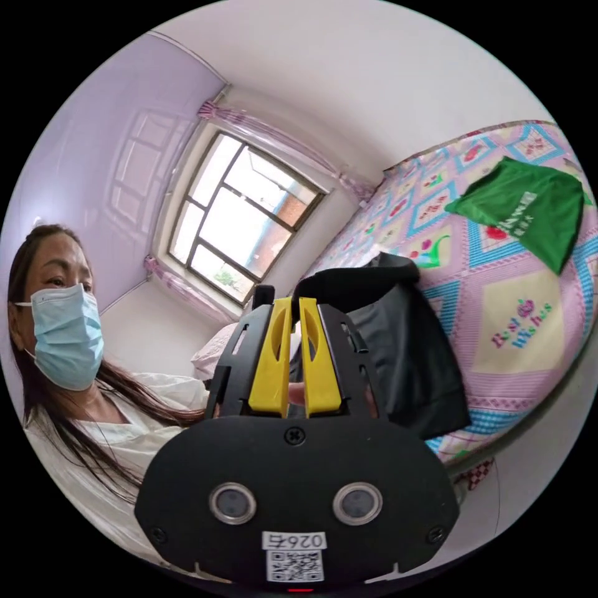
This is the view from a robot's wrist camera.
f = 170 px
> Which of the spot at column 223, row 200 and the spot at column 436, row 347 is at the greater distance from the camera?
The spot at column 223, row 200 is farther.
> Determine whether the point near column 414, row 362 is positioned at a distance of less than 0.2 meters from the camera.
nope
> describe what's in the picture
a fisheye view past a black and yellow gripper shows a long-haired person in a blue face mask beside a colorful patterned bed with black fabric and a green item on it, and a window behind.
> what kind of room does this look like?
it looks like a bedroom with pale walls and a window with pink curtains.
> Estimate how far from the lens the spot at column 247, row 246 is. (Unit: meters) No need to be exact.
Somewhere near 3.4 meters.
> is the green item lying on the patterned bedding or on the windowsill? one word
bedding
